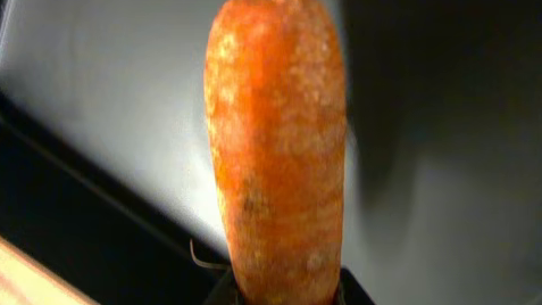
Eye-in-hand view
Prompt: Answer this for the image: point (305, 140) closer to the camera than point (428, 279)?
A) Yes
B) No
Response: A

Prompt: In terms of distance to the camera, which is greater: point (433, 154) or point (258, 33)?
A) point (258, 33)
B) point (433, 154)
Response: B

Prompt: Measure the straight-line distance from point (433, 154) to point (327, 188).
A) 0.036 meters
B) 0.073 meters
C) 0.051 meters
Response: B

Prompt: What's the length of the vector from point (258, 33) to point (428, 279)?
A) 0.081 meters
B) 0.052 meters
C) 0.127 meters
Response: C

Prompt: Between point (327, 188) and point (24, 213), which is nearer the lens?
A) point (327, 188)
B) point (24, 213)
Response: A

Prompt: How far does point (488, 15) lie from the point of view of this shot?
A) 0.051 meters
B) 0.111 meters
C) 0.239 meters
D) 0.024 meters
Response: B

